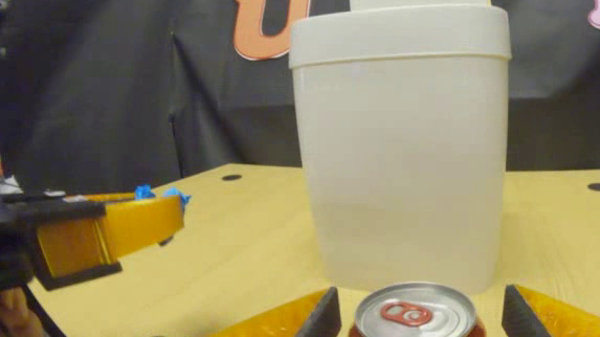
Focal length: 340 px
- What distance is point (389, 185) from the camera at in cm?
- Around 28.7cm
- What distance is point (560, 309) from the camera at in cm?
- Around 9.2cm
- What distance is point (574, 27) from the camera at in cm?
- Around 49.3cm
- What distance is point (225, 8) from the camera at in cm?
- Around 105.3cm
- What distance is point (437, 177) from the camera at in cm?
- Around 26.8cm
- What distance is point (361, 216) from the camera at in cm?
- Around 30.9cm
